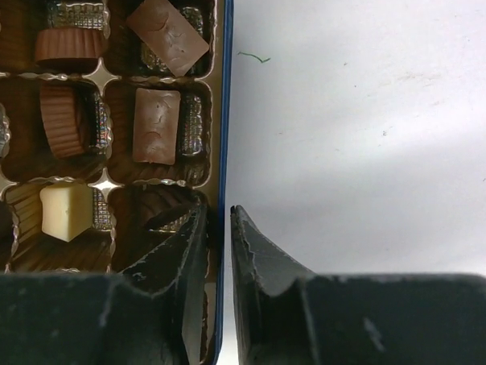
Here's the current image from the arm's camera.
### Fill the blank with left or right so the sentence is incorrect for the camera view: 'The gripper is not to the ___ of the white cube at pixel (66, 197).'
Right

### If the image were mistakenly rotated a full 360 degrees, which side of centre would the white cube at pixel (66, 197) land on, left or right?
Left

